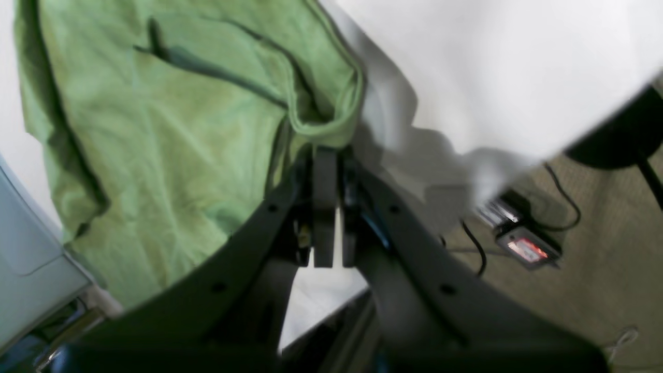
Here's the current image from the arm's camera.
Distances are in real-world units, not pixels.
need distance the spot at pixel column 273, row 153 to the spot at pixel column 180, row 100
Answer: 66 millimeters
distance from the spot at pixel column 74, row 289 to the spot at pixel column 580, row 79?
Answer: 895 millimeters
What is the distance between the camera and the spot at pixel column 308, row 19?
Answer: 108 millimeters
In three-dimensional space, how far apart are the spot at pixel column 308, row 19 and the spot at pixel column 177, row 165?
Answer: 126 millimeters
Is the spot at pixel column 273, row 153 located more distant from the camera compared to the spot at pixel column 169, row 128?
Answer: No
From where this photo was taken, how far away is the spot at pixel column 180, row 100?
Answer: 156 millimeters
